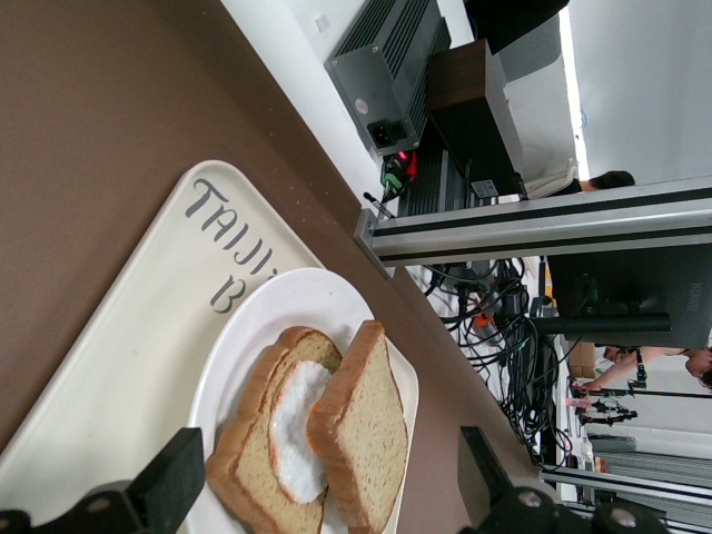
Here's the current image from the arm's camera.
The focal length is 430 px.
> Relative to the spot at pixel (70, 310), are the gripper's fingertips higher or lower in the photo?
lower
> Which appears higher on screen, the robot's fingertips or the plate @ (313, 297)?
the plate @ (313, 297)
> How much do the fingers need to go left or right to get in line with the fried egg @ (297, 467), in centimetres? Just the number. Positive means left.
3.0
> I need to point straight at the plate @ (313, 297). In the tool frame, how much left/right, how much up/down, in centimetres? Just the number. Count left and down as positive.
(2.5, -2.8)
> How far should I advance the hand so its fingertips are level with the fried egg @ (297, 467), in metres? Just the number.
0.105
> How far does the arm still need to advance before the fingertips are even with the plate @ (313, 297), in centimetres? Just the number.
16.6
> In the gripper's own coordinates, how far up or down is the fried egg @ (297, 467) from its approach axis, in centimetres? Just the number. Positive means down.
7.3
